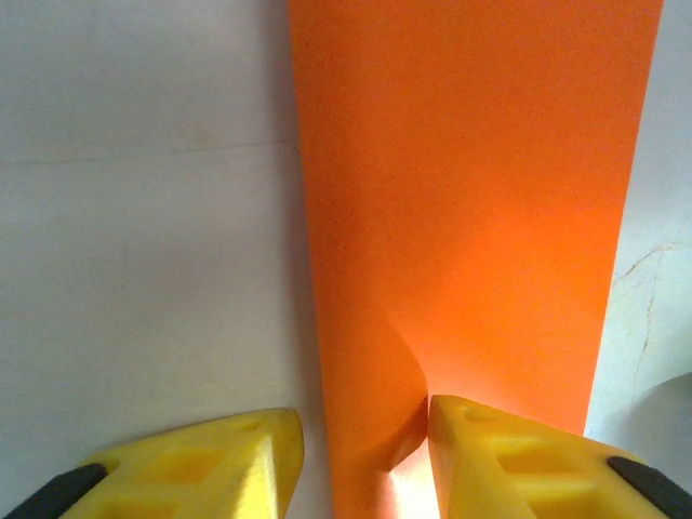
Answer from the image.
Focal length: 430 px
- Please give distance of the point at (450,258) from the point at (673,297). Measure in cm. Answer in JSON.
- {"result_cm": 10.0}
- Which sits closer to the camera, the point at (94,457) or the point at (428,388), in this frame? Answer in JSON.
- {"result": "point at (94,457)"}
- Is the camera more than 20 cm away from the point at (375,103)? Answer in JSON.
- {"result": false}
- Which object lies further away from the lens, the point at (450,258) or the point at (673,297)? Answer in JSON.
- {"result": "point at (673,297)"}
